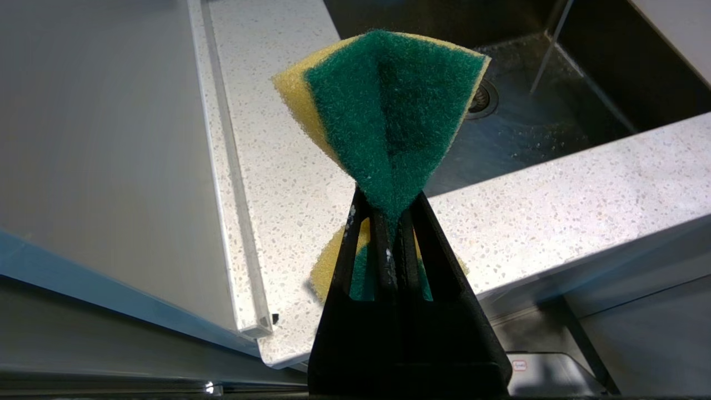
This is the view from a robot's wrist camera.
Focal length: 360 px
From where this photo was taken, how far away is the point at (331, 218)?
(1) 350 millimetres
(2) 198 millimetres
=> 1
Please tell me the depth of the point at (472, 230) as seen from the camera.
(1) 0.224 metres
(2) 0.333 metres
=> 2
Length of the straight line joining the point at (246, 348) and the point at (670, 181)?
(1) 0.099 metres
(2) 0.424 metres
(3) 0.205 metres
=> 2
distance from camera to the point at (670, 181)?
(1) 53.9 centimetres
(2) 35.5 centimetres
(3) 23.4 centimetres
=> 2
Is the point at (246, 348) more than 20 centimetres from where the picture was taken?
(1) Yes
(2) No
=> 1
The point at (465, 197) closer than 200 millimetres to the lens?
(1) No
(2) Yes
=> 1
